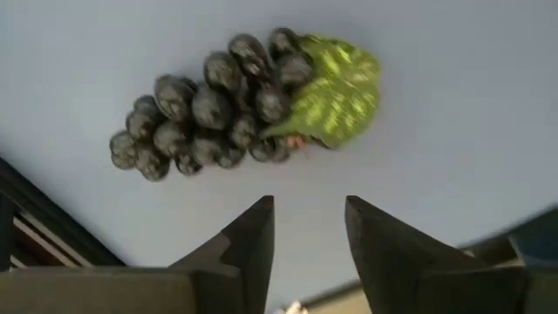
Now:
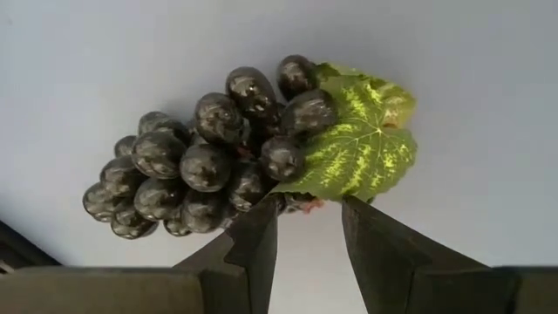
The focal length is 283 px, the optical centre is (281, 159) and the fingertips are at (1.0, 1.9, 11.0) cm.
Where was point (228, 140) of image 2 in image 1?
[230, 88]
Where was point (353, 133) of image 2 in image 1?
[329, 86]
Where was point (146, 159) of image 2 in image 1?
[167, 101]
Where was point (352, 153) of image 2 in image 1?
[329, 100]
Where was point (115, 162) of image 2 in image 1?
[137, 112]
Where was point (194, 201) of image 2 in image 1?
[202, 138]
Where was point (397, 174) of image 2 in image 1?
[367, 117]
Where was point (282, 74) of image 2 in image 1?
[272, 43]
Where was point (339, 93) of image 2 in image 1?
[317, 54]
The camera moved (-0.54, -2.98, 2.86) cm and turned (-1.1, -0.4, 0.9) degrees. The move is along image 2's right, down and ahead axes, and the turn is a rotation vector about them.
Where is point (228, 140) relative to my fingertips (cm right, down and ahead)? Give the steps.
Same point in image 1: (230, 88)
Lens distortion: small
Corrected for the turn = (230, 88) rotated by (1.1, 0.4, -0.9) degrees = (231, 83)
Disparity in y = 83 - 140 = -57 px
Pixels from centre = 83 - 159 = -76 px
Depth = (focal length * move down - pixels from centre * move ahead) / disparity = (283 * (-2.98) - (-76) * 2.86) / (-57) = (-843.34 - (-217.36)) / (-57) = -625.98 / (-57) = 11.0 cm
Right of the camera = (x - centre x) * depth / focal length = (228 - 281) * 11.0 / 283 = -2.1 cm
Down from the camera = (y - centre y) * depth / focal length = (140 - 159) * 11.0 / 283 = -0.7 cm
From the fingertips = (right, down, depth) - fingertips = (-2.1, -0.7, 11.0) - (1.0, 1.9, 11.0) = (-3.1, -2.6, 0.0) cm
Between the fingers? no
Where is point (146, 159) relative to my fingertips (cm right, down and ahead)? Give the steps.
Same point in image 1: (167, 101)
Lens distortion: small
Corrected for the turn = (167, 101) rotated by (1.1, 0.4, -0.9) degrees = (168, 97)
Disparity in y = 97 - 159 = -62 px
Pixels from centre = 97 - 159 = -62 px
Depth = (focal length * move down - pixels from centre * move ahead) / disparity = (283 * (-2.98) - (-62) * 2.86) / (-62) = (-843.34 - (-177.32)) / (-62) = -666.02 / (-62) = 10.7 cm
Right of the camera = (x - centre x) * depth / focal length = (146 - 281) * 10.7 / 283 = -5.1 cm
Down from the camera = (y - centre y) * depth / focal length = (159 - 159) * 10.7 / 283 = 0.0 cm
From the fingertips = (right, down, depth) - fingertips = (-5.1, 0.0, 10.7) - (1.0, 1.9, 11.0) = (-6.1, -1.9, -0.3) cm
Between the fingers? no
